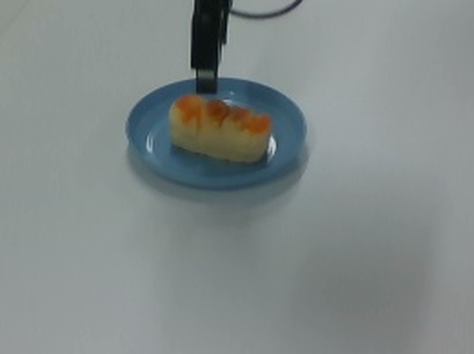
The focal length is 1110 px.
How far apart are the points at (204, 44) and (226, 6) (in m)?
0.055
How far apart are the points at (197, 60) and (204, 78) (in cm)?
3.5
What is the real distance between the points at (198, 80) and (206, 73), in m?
0.014
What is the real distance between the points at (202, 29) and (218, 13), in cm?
3.1
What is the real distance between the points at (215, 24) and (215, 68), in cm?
4.7
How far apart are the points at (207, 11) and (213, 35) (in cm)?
2.5
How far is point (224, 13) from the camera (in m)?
1.097
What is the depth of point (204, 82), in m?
1.117
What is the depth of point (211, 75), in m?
1.109
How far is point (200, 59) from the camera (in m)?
1.089
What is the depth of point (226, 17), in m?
1.097
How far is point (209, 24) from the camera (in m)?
1.058
